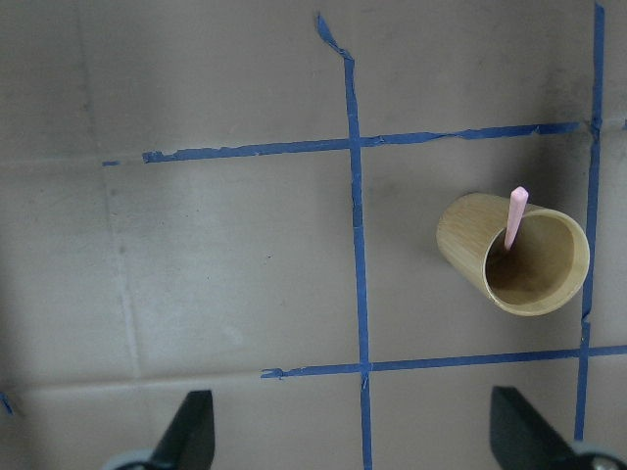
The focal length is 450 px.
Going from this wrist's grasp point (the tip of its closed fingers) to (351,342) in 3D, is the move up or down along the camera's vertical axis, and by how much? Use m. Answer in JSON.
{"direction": "down", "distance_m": 0.058}

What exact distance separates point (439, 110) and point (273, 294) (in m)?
0.248

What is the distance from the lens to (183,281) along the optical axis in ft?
1.546

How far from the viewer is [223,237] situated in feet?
1.516

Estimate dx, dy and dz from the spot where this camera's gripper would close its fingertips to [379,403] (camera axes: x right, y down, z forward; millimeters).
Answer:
(56, 130, 341)

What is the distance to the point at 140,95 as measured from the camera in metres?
0.434

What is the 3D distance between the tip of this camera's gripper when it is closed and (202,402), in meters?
0.053

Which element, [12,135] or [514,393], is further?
[12,135]

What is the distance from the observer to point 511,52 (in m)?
0.428

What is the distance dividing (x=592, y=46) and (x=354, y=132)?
0.239 m

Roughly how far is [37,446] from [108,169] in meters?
0.330

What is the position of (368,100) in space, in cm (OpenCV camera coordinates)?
(4.8, -12.7, 43.6)

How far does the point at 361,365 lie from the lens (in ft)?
1.611

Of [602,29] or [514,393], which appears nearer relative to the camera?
[514,393]

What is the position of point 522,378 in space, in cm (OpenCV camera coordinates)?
(22.3, 16.1, 49.6)

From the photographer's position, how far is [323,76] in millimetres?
432

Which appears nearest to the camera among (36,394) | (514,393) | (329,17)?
(514,393)

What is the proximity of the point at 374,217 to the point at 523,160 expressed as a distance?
0.157m

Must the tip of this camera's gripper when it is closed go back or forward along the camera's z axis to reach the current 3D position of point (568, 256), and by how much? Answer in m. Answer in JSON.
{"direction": "forward", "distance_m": 0.194}

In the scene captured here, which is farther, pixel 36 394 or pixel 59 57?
pixel 36 394

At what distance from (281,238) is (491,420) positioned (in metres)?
0.335

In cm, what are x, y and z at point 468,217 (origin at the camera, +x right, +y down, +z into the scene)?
(13.0, -1.2, 39.3)

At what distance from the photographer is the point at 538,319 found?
1.581ft

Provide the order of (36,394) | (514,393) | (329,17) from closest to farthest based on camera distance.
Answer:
(514,393)
(329,17)
(36,394)

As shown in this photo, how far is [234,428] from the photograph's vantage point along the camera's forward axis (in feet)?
1.660

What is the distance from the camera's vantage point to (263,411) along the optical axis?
0.502 m

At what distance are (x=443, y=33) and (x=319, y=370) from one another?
0.363m
